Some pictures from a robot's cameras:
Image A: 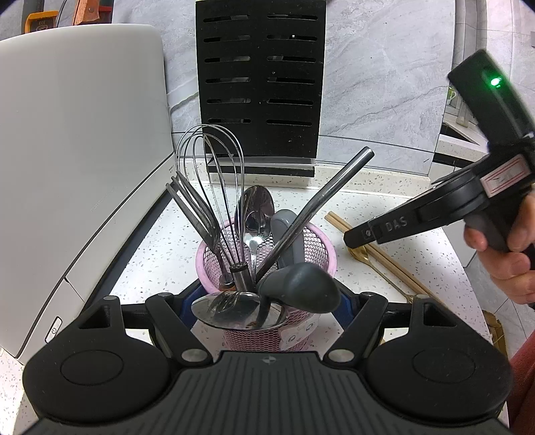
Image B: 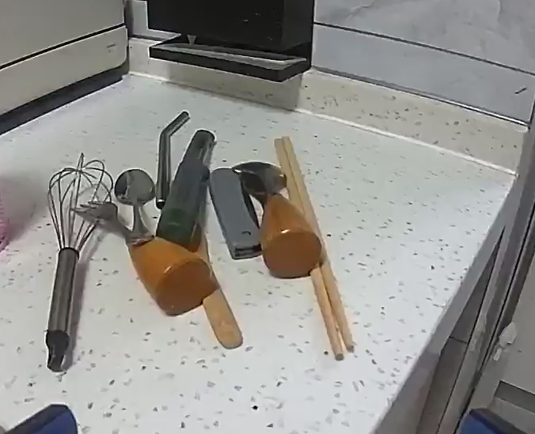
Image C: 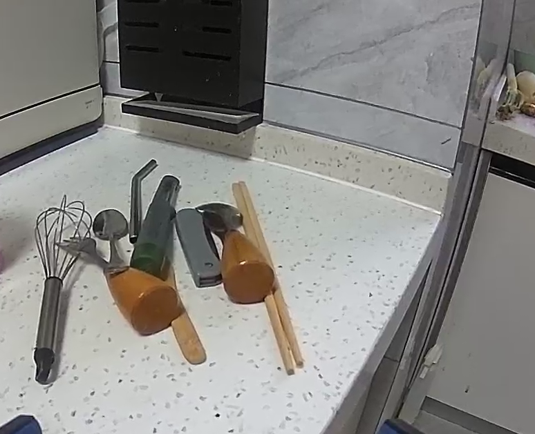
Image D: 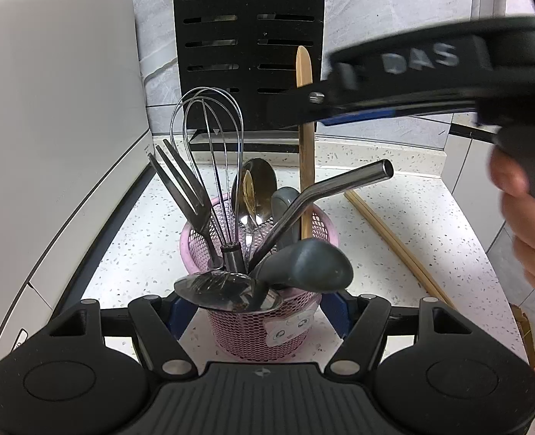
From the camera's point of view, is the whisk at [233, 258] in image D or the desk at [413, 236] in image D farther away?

The desk

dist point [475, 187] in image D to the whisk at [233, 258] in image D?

About 1.198 meters

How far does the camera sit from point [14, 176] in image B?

About 0.458 meters

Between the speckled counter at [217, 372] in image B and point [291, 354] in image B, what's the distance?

About 0.039 meters

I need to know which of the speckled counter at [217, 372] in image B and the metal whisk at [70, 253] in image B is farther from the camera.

The metal whisk

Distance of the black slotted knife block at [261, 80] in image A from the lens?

About 0.269 meters

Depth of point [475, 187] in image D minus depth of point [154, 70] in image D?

About 0.621 meters

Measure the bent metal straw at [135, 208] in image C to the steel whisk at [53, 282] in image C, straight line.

About 0.138 meters

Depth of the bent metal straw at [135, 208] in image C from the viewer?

About 0.451 meters

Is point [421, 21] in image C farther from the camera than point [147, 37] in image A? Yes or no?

Yes

